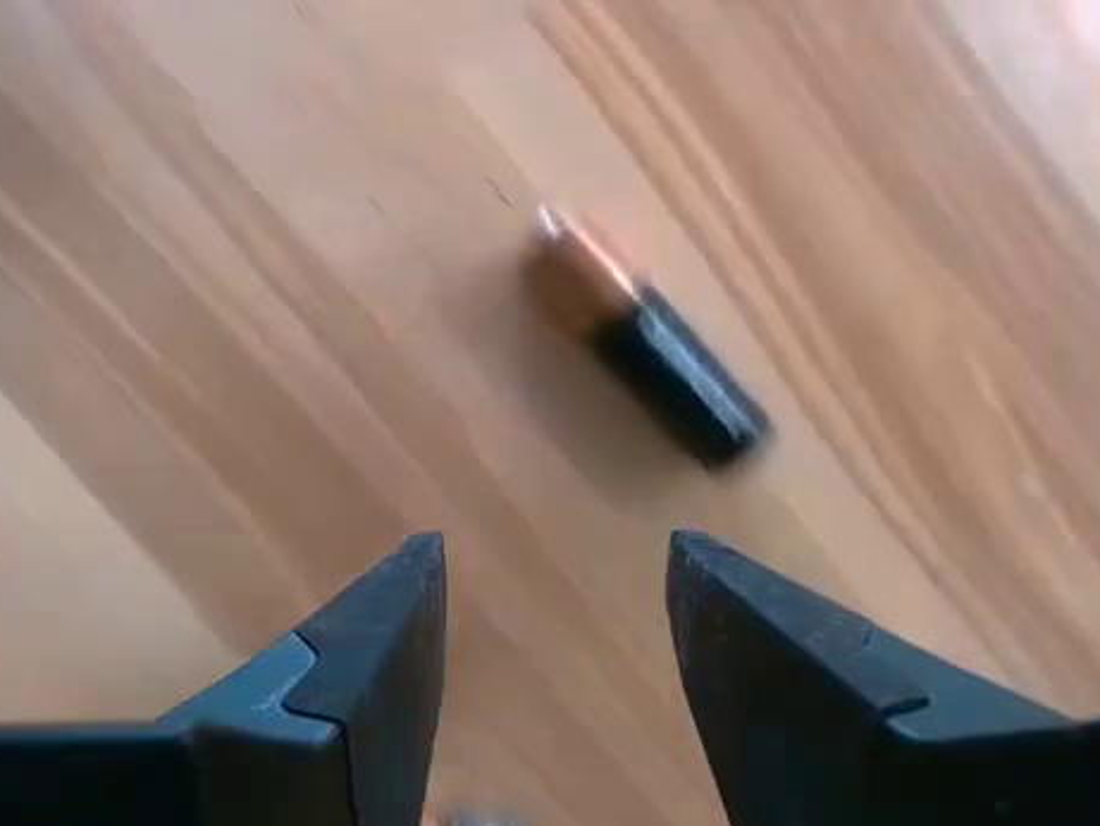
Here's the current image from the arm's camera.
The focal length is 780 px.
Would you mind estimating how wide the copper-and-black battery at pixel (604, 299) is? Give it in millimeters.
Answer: 15 mm
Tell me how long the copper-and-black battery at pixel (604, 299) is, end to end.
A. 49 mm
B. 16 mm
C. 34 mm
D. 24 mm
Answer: A. 49 mm
